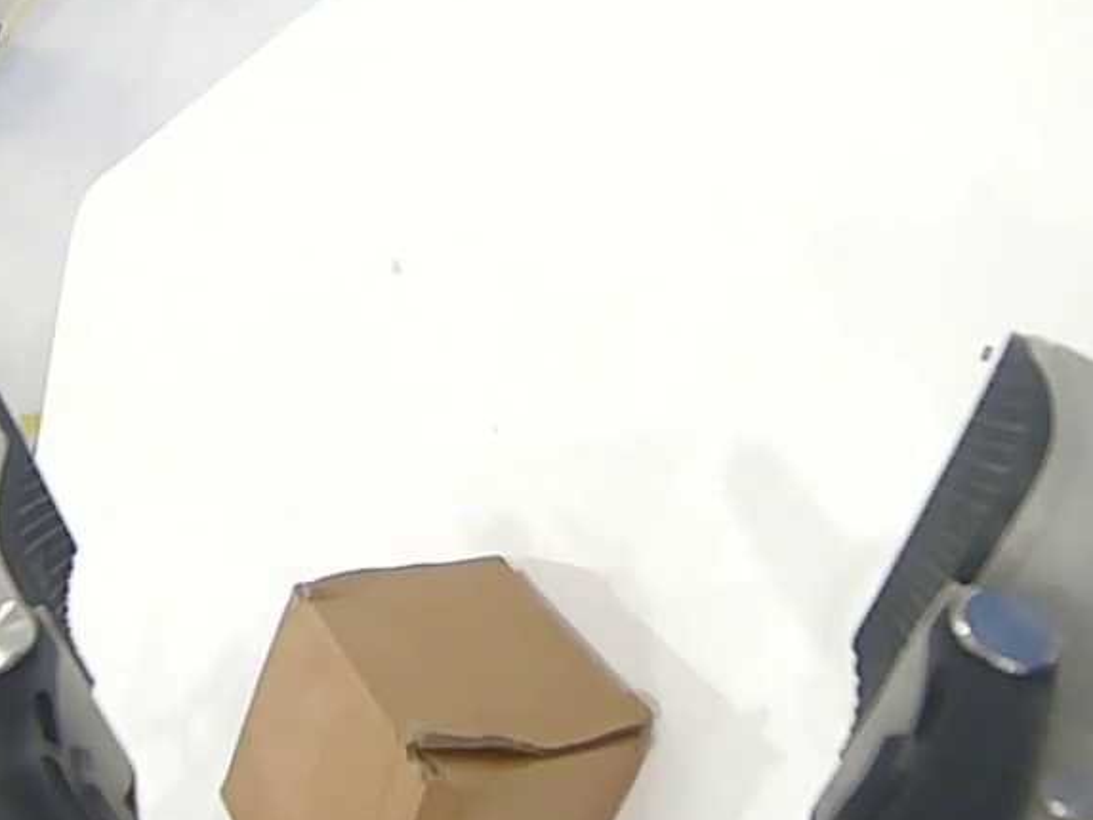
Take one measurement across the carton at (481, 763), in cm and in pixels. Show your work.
Actual size: about 10.7 cm
Edge pixels: (260, 674), (614, 816)
Apparent size = sqrt((614 - 260)^2 + (816 - 674)^2) = 381 px
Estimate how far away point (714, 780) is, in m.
0.247
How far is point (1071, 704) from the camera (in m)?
0.072
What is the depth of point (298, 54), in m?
0.542
